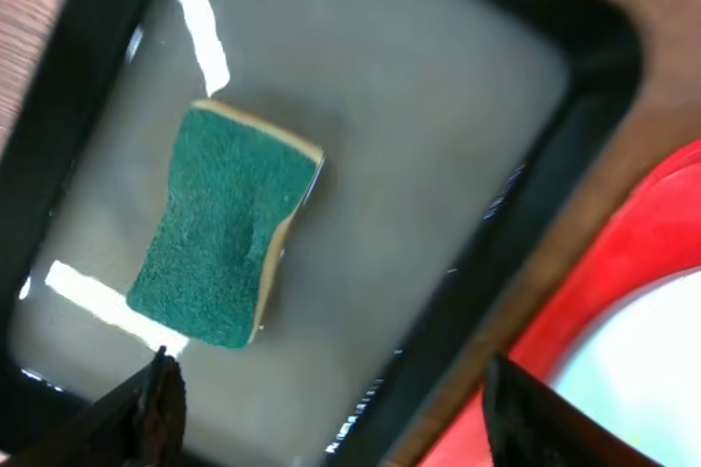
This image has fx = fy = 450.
Prompt: The black tray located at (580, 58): lateral and vertical shift needed to align the TCP?
Response: right: 9.9 centimetres / up: 5.4 centimetres

Prompt: Estimate how far from the lens the green sponge is.
Response: 17.3 centimetres

Prompt: fingertips to the black tray, forward component along the gripper's axis only?
Response: 11.8 centimetres

Prompt: how much to nudge the hand left or right for the green sponge
Response: left: 4.2 centimetres

